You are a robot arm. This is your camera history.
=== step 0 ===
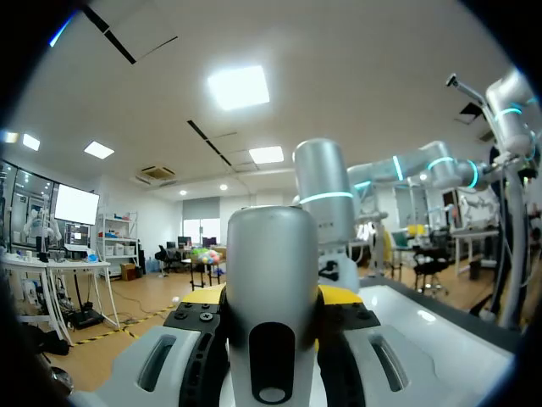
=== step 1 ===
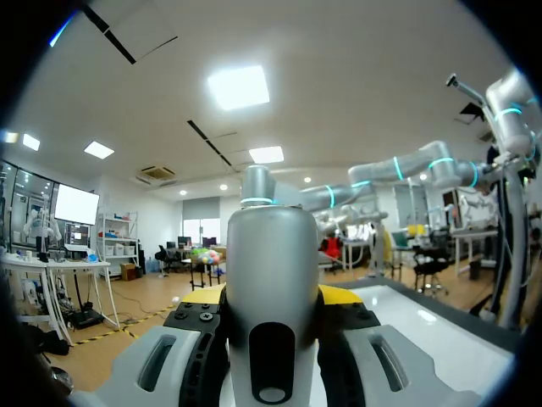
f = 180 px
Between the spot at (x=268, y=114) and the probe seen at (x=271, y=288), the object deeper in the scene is the spot at (x=268, y=114).
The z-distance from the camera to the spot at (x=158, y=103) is 1.6 m.
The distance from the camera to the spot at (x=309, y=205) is 0.7 m.
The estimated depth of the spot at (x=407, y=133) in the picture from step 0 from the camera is 2.5 m.
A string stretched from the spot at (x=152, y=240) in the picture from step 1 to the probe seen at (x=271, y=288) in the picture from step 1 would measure 5.7 m.
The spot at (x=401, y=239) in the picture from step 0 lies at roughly 2.0 m from the camera.
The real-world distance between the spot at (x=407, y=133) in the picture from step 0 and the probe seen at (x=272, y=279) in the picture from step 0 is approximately 3.7 m.
